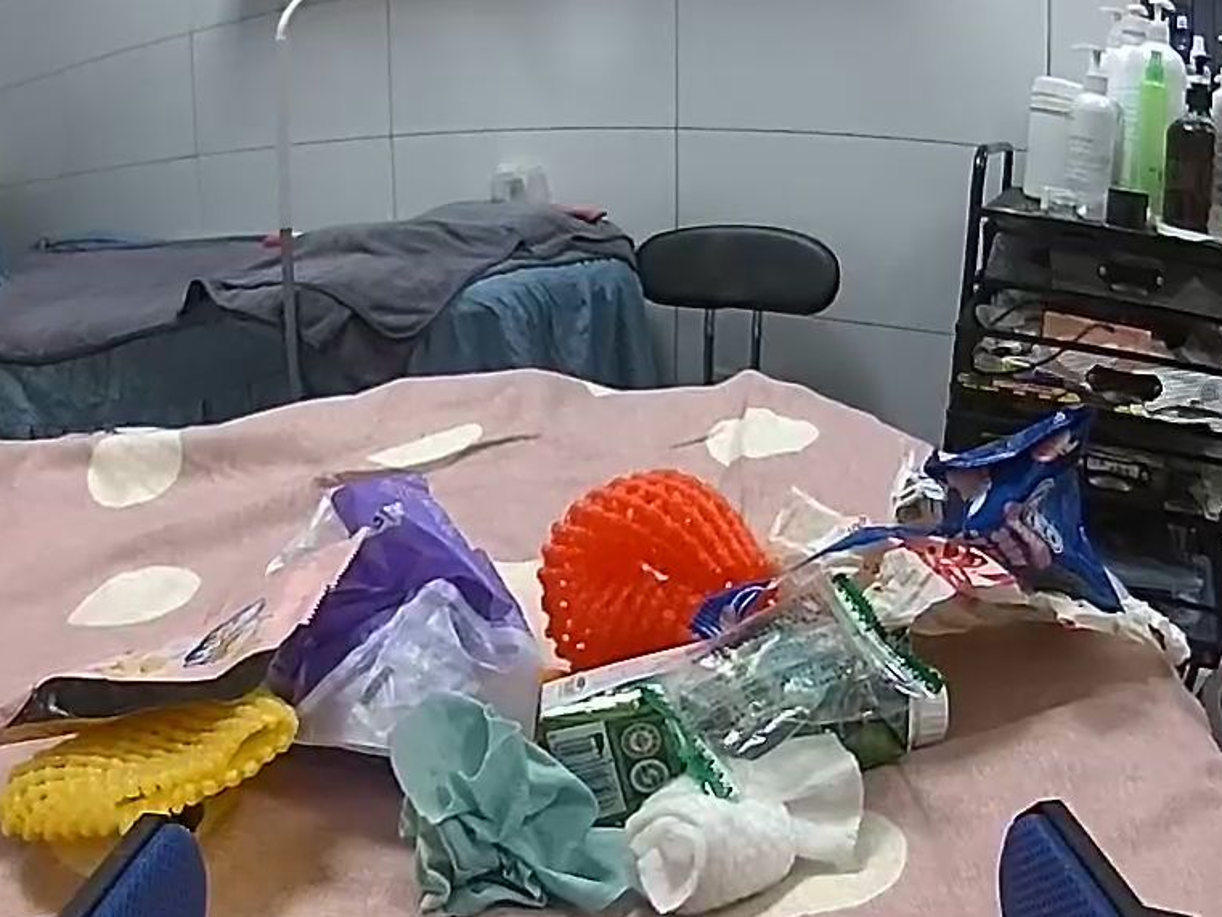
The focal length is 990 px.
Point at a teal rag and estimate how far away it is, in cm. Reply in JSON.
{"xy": [500, 818], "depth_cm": 24.6}
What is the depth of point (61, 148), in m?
2.215
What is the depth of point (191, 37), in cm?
188.8
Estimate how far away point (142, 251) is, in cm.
191.9
